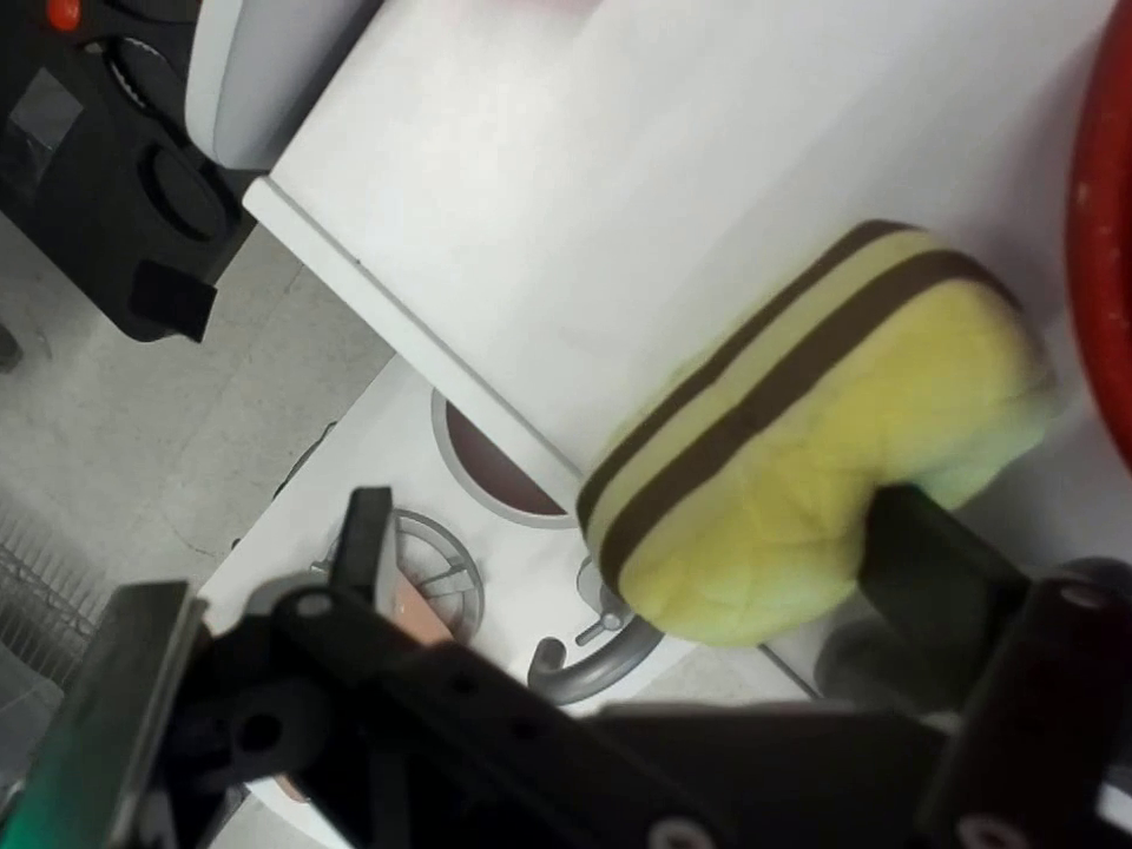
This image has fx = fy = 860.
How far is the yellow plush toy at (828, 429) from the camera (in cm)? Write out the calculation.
Physical span ~ 8.3 cm
Opposite edges: (622, 596), (1004, 288)
Apparent span = sqrt((1004 - 622)**2 + (596 - 288)**2) = 491 px
Distance from the camera = focal length * physical span / apparent span = 860 * 8.3 / 491 = 14.5 cm
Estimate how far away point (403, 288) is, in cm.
21.0
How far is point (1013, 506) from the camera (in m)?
0.180
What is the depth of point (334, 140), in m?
0.207
